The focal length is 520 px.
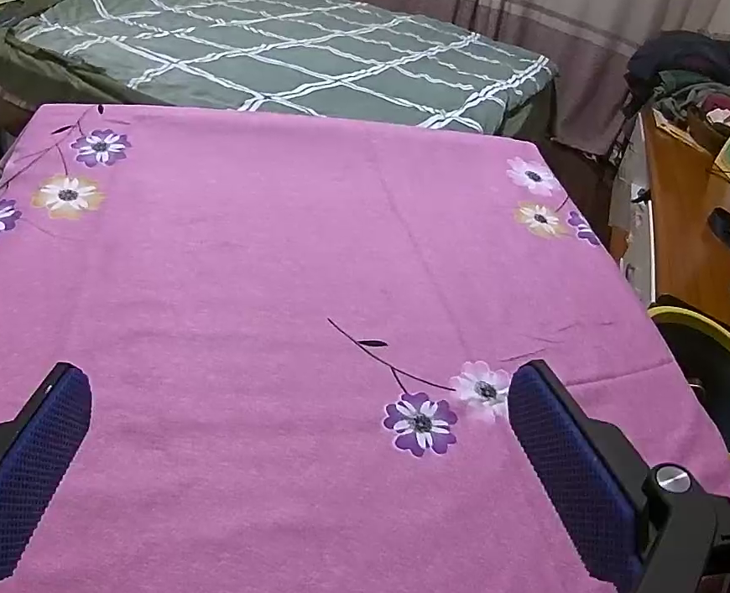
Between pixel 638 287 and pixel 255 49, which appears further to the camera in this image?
pixel 255 49

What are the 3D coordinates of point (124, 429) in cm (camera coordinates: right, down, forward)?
(-13.3, 8.0, 26.5)

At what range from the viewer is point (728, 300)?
2.825 ft

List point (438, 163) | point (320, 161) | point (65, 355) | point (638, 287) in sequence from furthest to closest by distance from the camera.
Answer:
1. point (638, 287)
2. point (438, 163)
3. point (320, 161)
4. point (65, 355)

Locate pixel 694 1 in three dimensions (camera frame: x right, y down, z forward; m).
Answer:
(2.051, -1.621, 2.236)

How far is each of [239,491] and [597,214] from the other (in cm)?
247.0

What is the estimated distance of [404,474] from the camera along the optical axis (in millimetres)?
288

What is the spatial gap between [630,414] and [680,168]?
1.460 m

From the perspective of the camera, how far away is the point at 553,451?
0.098m

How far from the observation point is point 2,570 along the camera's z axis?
0.062 metres

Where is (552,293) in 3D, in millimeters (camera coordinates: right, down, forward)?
(172, 1, 452)

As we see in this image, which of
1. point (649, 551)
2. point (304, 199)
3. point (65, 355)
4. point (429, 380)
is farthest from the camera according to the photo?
point (304, 199)

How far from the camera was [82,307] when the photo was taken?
32.3cm

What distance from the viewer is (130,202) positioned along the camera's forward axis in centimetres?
42.5

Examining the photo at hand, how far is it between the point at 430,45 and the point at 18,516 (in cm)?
210.7

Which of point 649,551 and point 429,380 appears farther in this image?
point 429,380

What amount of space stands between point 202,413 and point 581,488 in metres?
0.246

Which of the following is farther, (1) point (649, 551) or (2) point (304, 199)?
(2) point (304, 199)

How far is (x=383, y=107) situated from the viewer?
3.895ft

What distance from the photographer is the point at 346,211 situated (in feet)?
1.577

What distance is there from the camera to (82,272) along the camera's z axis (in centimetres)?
34.9

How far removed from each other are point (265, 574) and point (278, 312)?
190 millimetres

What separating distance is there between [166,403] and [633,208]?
1676 millimetres
